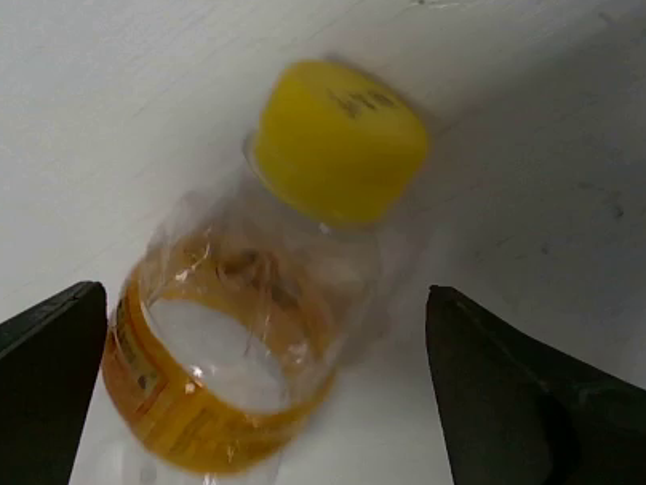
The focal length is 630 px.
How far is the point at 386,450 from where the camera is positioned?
19.6cm

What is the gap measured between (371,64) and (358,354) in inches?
3.27

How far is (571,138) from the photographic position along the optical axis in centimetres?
13.0

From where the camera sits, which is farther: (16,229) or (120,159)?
(16,229)

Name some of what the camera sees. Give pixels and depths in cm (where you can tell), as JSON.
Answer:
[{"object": "yellow screw cap", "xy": [339, 140], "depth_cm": 11.6}, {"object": "small clear plastic bottle", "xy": [226, 383]}]

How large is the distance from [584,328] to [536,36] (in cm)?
6.9

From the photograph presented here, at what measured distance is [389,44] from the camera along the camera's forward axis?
133 millimetres

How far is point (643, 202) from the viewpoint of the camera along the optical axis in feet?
0.430

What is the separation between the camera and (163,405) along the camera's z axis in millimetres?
126

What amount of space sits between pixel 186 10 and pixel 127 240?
77 millimetres

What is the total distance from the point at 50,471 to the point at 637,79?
13.2cm

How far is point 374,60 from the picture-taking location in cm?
13.5

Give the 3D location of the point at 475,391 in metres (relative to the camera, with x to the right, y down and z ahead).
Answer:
(0.026, 0.026, 0.112)

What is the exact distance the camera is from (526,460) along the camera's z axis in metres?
0.088

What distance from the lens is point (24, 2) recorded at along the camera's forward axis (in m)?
0.160

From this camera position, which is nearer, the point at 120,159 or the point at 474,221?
the point at 474,221

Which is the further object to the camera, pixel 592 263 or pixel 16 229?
pixel 16 229

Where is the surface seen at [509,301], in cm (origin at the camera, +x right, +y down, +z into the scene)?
(4.5, 1.4, 15.4)
